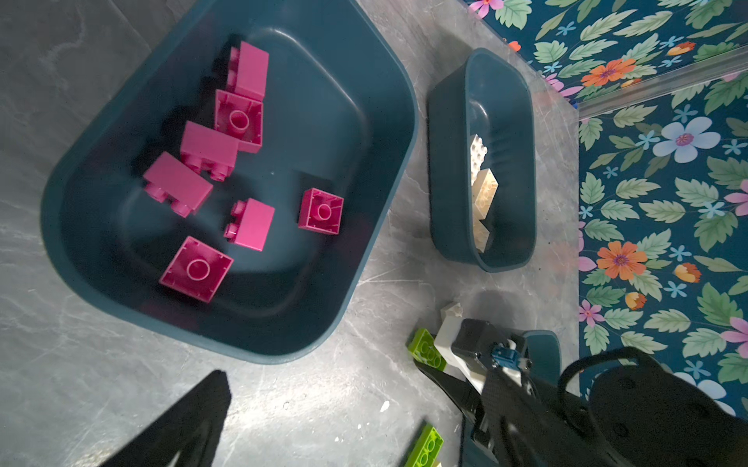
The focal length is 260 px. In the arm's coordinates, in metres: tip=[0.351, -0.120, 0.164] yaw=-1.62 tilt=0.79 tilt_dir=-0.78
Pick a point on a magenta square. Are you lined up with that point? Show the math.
Magenta square: pixel (196, 271)
Spot straight below the gripper: (259, 319)
Offset right in the picture ~ -0.045 m
Offset up in the picture ~ 0.037 m
Picture right, in the arm's axes = (cos(yaw), sin(yaw)) = (cos(-1.62), sin(-1.62)) = (-0.049, -0.999)
Picture up, in the arm's axes = (-sin(yaw), cos(yaw)) = (0.999, -0.049)
Move = offset right * picture right + offset up * picture up = -0.045 * (-0.049, -0.999) + 0.037 * (0.999, -0.049) = (0.039, 0.043) m
Target = tip + move = (0.351, -0.120) + (0.039, 0.043) = (0.390, -0.077) m
Length of the move = sqrt(0.039**2 + 0.043**2) = 0.058 m
Lined up (within 0.02 m)? 0.058 >= 0.02, so no
